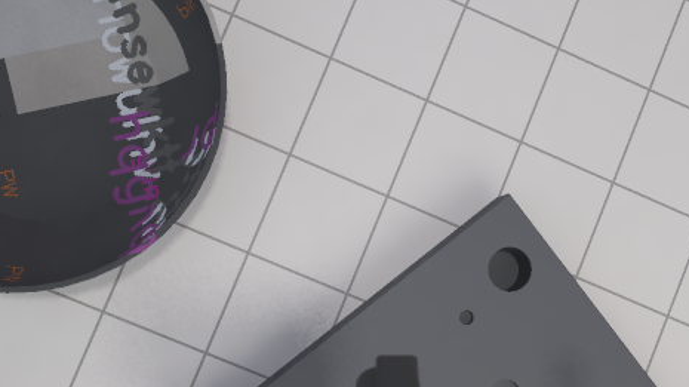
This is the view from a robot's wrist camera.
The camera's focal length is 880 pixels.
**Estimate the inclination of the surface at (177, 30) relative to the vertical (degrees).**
41

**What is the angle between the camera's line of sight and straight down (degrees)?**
8

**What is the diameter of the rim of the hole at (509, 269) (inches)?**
0.6

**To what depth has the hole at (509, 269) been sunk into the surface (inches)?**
0.6

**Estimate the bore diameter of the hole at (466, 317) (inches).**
0.2

